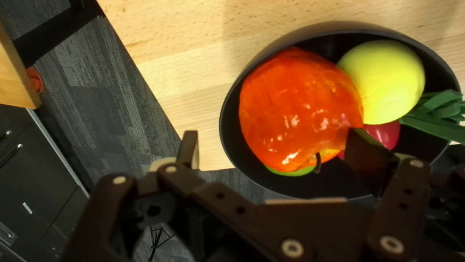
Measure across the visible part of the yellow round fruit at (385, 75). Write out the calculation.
Real span ≈ 5.4 cm
Endpoints: (370, 41), (403, 115)
Span in the image = √((403 − 370)² + (115 − 41)²) = 81 px
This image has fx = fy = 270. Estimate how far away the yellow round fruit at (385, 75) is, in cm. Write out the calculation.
Distance from the camera = focal length × real span / span in the image = 270 × 5.4 / 81 = 18.0 cm
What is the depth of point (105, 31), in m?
1.185
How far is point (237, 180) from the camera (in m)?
1.822
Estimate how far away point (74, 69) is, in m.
1.345
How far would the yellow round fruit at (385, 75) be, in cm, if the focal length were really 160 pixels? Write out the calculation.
Distance from the camera = focal length × real span / span in the image = 160 × 5.4 / 81 = 10.7 cm
